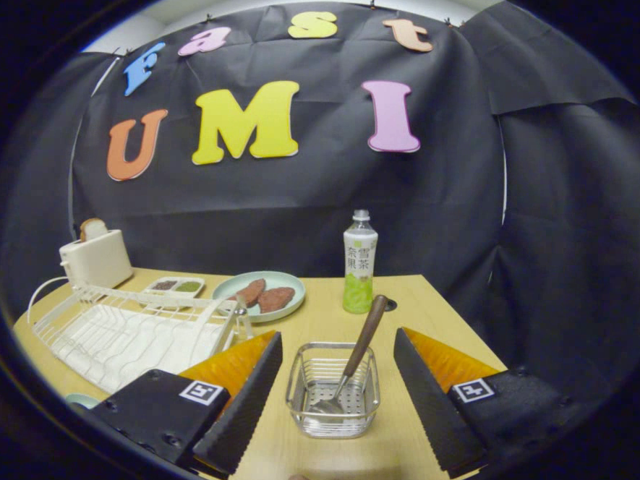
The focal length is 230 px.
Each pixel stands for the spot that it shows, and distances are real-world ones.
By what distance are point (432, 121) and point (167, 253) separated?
103.0 cm

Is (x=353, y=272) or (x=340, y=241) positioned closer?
(x=353, y=272)

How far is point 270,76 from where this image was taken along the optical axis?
564 millimetres

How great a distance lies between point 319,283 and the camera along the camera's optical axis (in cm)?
58.0

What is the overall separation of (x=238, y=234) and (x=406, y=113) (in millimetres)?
676

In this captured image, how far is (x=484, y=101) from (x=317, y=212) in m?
0.790

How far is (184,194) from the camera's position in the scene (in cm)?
65.4

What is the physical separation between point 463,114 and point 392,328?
2.593ft

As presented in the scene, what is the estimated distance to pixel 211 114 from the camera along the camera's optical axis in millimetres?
593

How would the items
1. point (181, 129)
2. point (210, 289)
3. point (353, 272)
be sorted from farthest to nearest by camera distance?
point (181, 129) → point (210, 289) → point (353, 272)

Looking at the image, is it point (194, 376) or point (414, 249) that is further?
point (414, 249)

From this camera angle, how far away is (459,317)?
0.365 metres

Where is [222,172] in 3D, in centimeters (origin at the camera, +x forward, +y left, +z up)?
(64.3, 30.2, 23.6)

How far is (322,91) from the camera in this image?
0.582 meters

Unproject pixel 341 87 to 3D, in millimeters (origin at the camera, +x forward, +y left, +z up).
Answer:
(578, -55, 550)

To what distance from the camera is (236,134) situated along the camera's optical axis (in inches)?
24.24

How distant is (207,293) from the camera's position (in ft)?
1.708

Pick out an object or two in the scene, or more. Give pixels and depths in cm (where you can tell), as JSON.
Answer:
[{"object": "spoon", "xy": [356, 360]}, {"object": "dish rack", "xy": [122, 330]}, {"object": "wire basket", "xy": [334, 399]}, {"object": "drink bottle", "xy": [359, 272], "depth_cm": 40.1}, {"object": "bench", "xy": [440, 316], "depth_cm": 38.1}]
